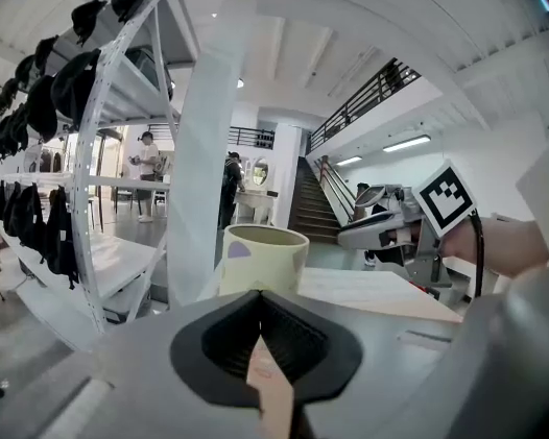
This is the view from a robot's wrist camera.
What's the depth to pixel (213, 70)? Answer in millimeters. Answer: About 589 mm.
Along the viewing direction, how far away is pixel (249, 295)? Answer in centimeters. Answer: Roughly 9.6 cm.
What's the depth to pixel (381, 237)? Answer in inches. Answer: Roughly 7.7 in from the viewpoint.
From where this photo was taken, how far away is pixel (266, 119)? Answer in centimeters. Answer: Looks like 543.7 cm.
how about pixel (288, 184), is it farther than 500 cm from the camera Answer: nope
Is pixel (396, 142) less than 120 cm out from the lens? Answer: nope
